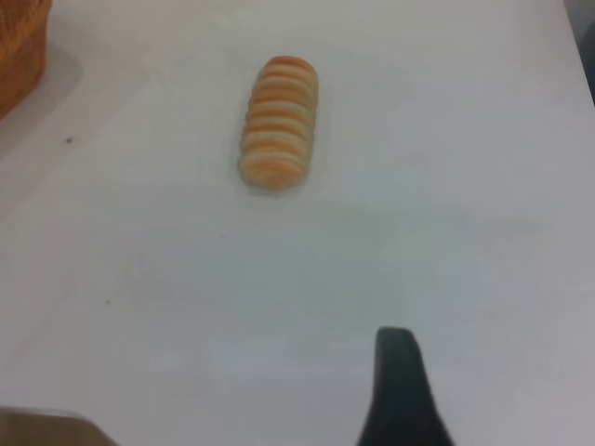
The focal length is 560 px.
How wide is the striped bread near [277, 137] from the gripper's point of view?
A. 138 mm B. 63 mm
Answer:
B
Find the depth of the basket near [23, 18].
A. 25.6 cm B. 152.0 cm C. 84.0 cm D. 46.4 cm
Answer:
D
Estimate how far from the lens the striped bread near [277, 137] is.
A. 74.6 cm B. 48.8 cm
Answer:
B
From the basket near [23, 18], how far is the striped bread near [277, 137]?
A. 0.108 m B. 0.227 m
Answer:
B
